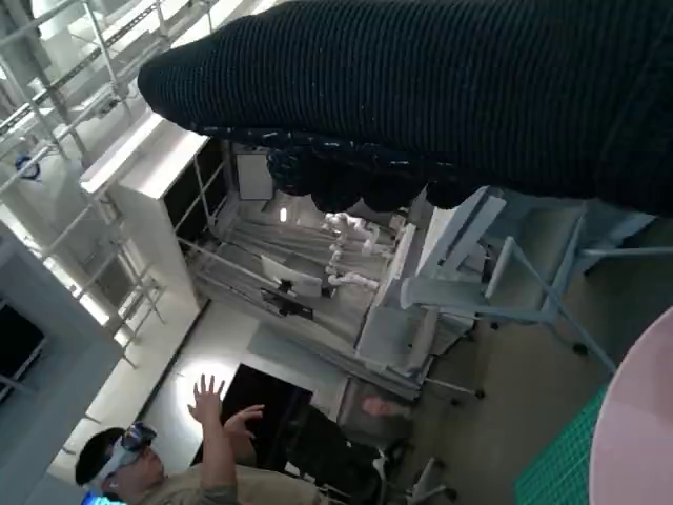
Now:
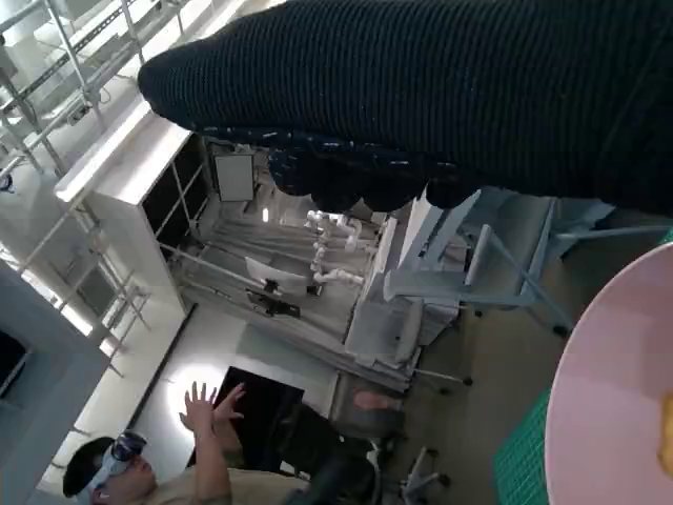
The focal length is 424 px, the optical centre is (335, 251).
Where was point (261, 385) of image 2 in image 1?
[270, 384]
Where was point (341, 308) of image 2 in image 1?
[354, 312]
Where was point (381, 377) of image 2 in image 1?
[391, 384]
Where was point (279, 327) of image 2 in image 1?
[291, 328]
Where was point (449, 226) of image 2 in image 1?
[470, 236]
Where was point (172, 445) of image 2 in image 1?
[180, 439]
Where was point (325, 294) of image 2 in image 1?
[339, 297]
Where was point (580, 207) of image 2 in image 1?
[608, 223]
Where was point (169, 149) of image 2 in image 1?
[193, 145]
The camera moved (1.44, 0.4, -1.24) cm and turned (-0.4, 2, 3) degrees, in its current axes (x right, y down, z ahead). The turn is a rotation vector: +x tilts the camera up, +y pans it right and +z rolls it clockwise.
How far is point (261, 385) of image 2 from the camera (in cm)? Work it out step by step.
In image 1: (270, 384)
Lens distortion: small
Corrected for the turn = (270, 384) rotated by (0.4, -2, -3) degrees = (262, 385)
Parallax in x = 262 - 261 = 1 px, too small to triangulate
Estimated depth ≈ 403.9 cm
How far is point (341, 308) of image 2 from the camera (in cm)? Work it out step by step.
In image 1: (354, 312)
Lens distortion: small
Corrected for the turn = (354, 312) rotated by (0.4, -2, -3) degrees = (342, 308)
Parallax in x = 342 - 341 = 1 px, too small to triangulate
Estimated depth ≈ 455.8 cm
